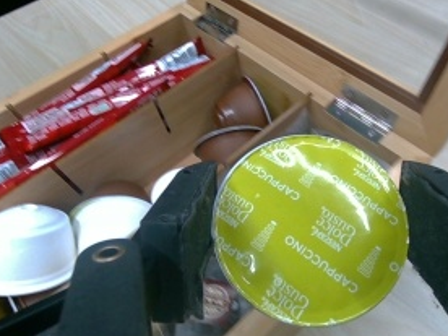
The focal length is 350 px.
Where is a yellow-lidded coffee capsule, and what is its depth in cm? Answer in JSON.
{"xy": [312, 229], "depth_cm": 8.5}
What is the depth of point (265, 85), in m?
0.244
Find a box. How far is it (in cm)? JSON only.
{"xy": [333, 96], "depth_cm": 21.6}
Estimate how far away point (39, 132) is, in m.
0.205
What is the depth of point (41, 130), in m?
0.205
